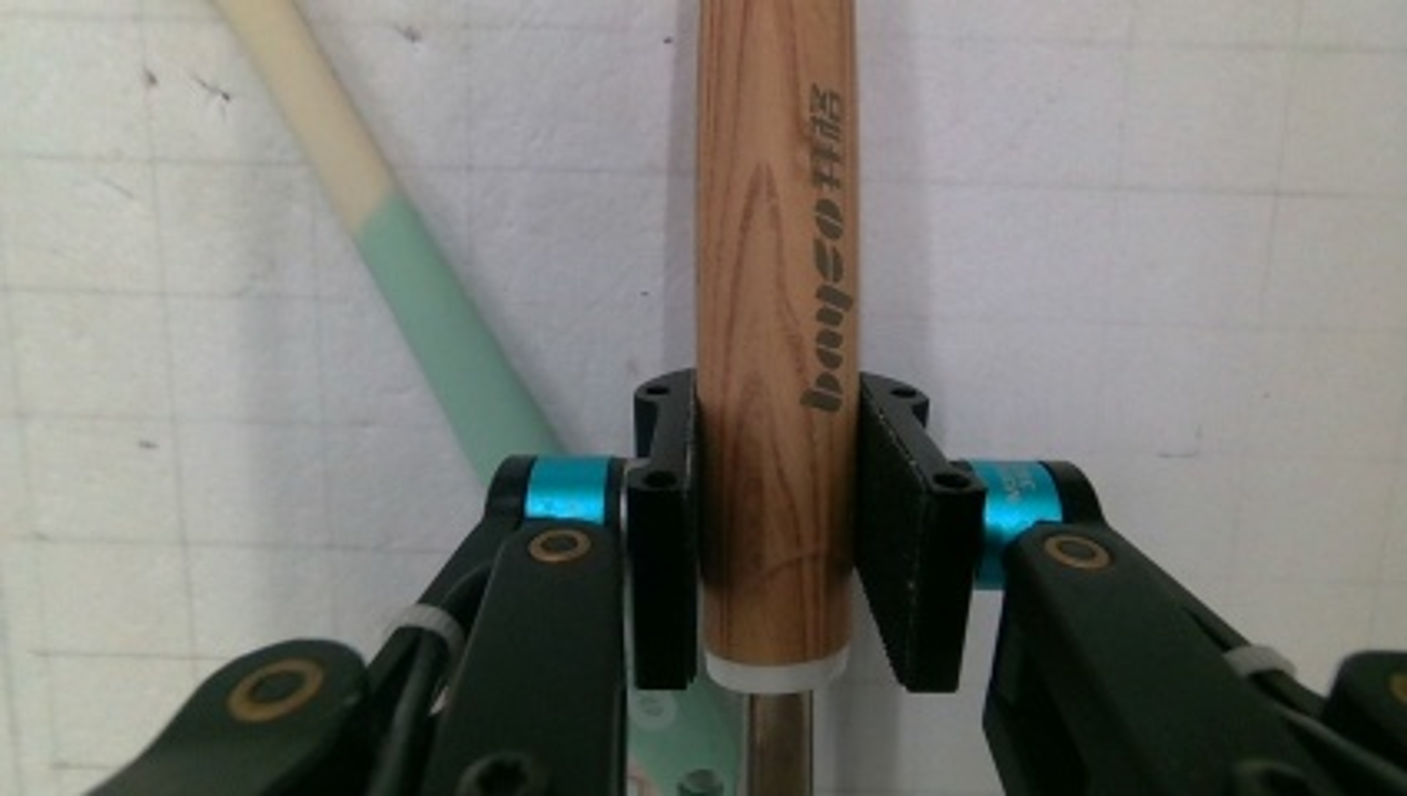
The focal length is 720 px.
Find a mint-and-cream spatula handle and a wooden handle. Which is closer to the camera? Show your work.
Mint-and-cream spatula handle: at (389, 270), depth ≈ 10.3 cm
Wooden handle: at (781, 316), depth ≈ 8.0 cm
Comparison: 8.0 < 10.3
Closer: wooden handle
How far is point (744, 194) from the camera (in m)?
0.079
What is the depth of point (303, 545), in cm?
11.4
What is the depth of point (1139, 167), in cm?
10.5
